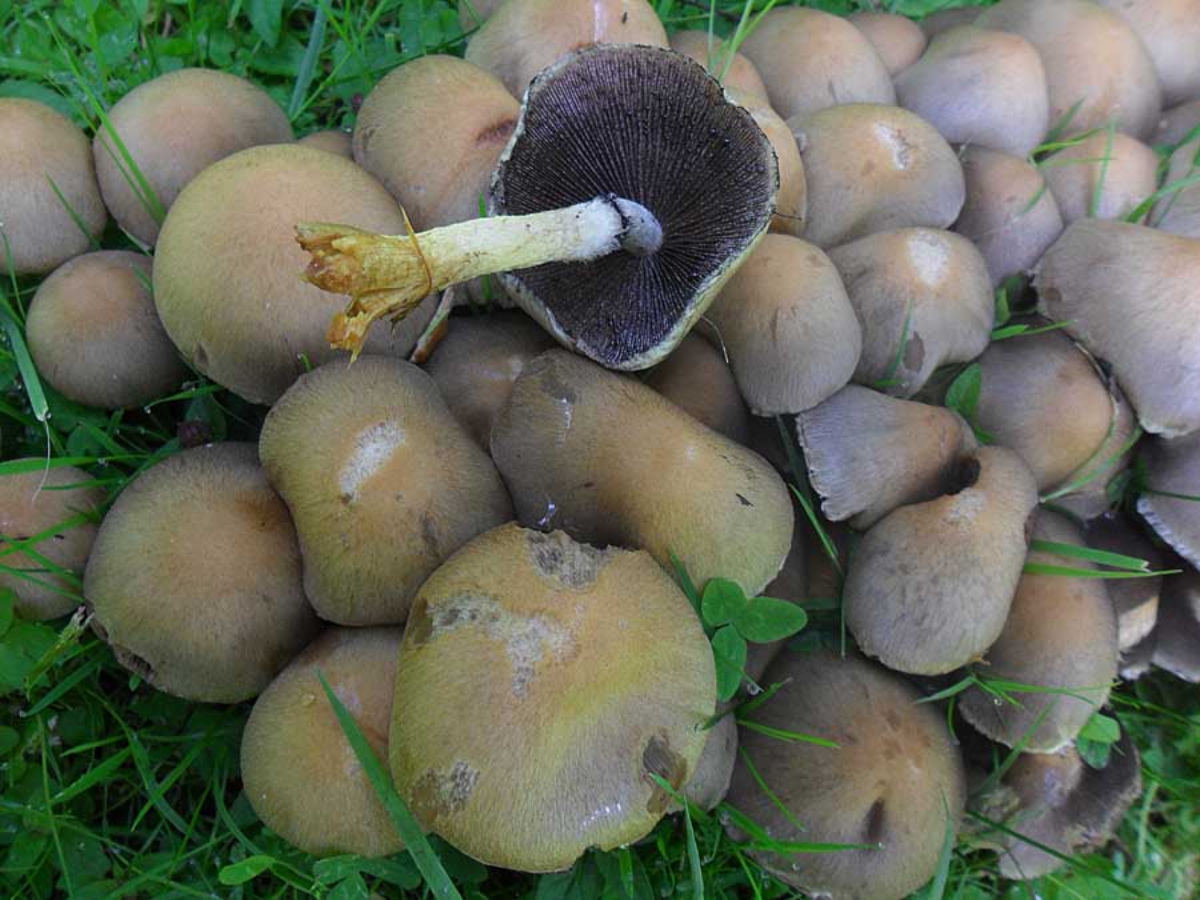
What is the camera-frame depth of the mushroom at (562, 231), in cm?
25.6
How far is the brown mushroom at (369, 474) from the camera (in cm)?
25.2
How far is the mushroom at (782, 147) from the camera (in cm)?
33.2
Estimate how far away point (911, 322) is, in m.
0.270
